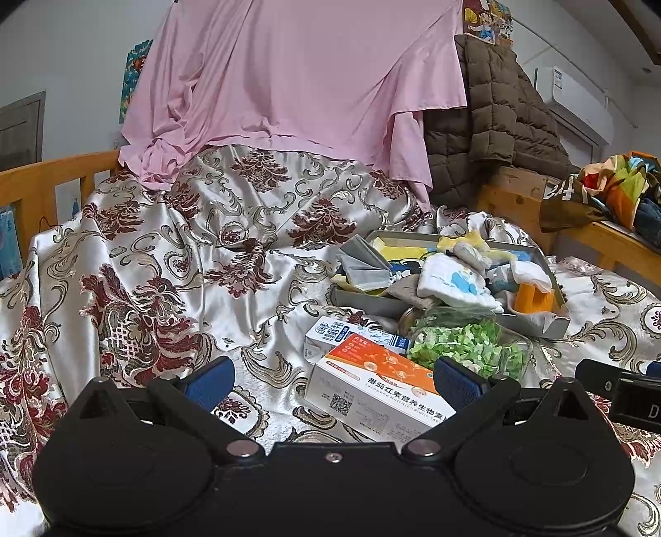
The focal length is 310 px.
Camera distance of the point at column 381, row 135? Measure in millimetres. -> about 1042 millimetres
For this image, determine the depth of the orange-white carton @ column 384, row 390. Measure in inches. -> about 9.6 inches
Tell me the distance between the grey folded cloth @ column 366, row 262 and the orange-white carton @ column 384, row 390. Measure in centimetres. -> about 28.6 centimetres
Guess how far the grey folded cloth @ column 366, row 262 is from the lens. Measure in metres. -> about 0.503 metres
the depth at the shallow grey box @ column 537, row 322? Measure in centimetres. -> about 32.8 centimetres
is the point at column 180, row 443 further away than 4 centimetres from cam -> yes
